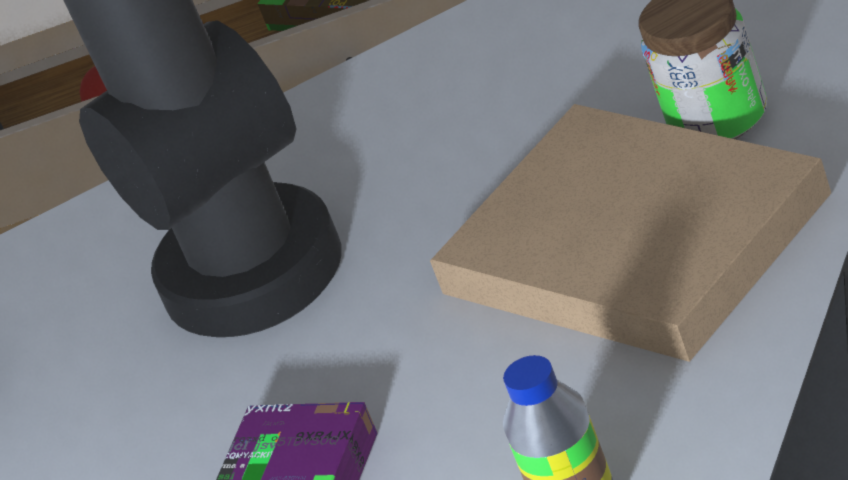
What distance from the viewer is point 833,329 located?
1882 millimetres

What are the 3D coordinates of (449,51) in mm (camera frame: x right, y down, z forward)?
(19, -139, 2499)

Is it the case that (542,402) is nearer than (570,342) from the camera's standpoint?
Yes

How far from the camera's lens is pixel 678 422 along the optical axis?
211.0 cm

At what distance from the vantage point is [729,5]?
227.1 cm

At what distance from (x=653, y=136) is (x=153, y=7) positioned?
35.5cm

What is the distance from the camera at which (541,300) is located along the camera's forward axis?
86.95 inches

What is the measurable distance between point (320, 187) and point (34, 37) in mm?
869

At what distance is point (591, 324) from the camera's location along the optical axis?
7.188 feet

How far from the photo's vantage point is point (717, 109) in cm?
228.9

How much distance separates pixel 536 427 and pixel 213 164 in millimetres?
347

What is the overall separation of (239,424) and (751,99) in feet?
1.351

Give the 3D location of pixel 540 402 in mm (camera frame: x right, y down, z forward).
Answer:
(69, 96, 2007)

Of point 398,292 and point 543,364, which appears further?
point 398,292

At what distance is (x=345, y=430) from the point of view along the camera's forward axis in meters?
2.154

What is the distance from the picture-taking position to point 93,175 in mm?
3234

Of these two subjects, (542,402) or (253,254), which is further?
(253,254)
